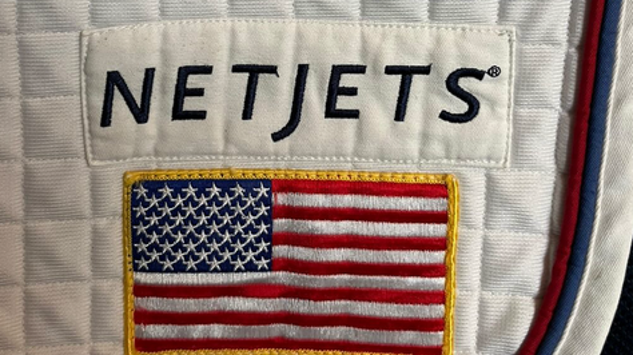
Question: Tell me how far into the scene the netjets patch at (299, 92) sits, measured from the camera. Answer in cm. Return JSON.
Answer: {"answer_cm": 31.7}

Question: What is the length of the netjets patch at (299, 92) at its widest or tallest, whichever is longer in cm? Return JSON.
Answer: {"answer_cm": 12.0}

